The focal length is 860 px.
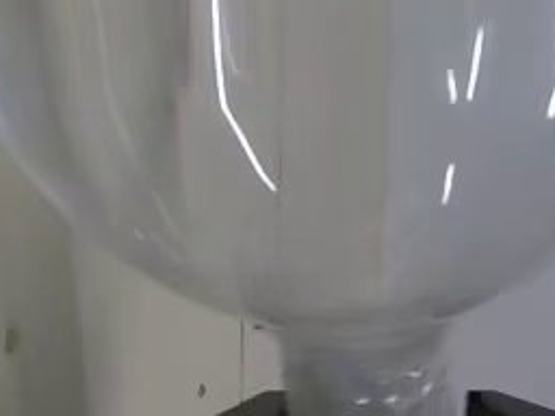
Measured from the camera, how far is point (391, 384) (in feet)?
0.253

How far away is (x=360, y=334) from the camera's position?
77 millimetres

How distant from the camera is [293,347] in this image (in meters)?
0.077

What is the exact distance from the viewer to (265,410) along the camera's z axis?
0.272ft

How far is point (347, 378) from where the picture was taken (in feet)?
0.254

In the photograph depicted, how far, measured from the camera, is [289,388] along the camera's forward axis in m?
0.081
